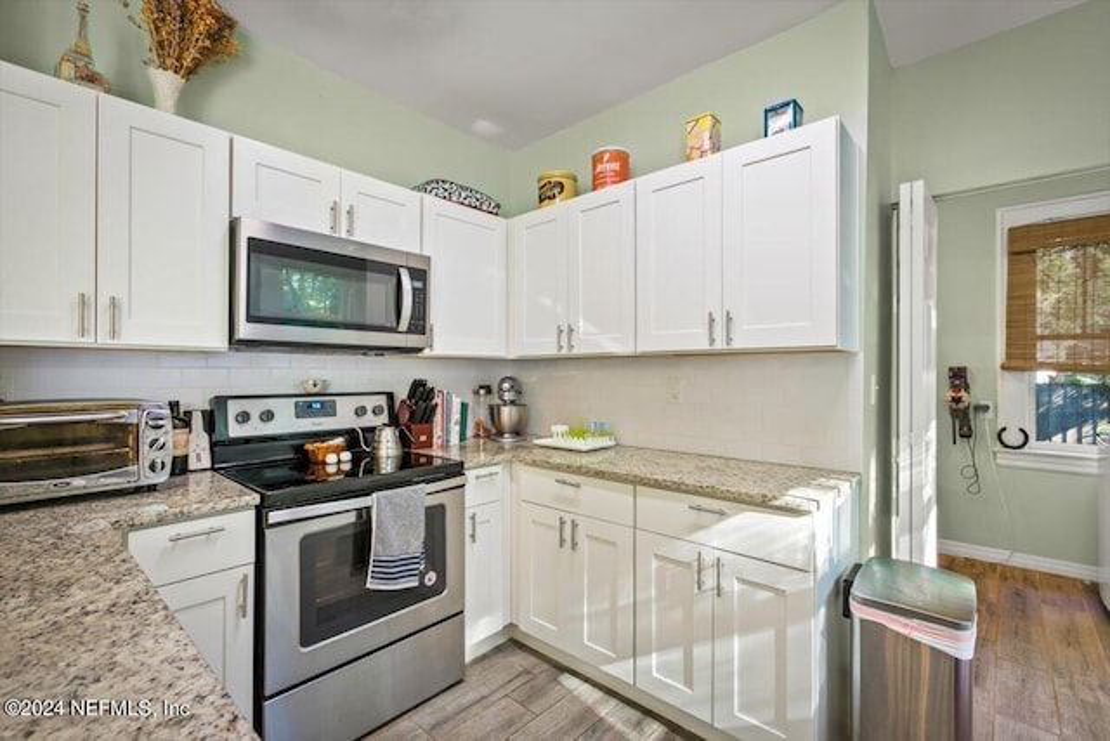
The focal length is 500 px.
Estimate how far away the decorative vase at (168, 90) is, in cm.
178.4
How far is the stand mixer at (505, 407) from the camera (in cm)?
293.4
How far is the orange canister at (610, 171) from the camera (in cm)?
245.5
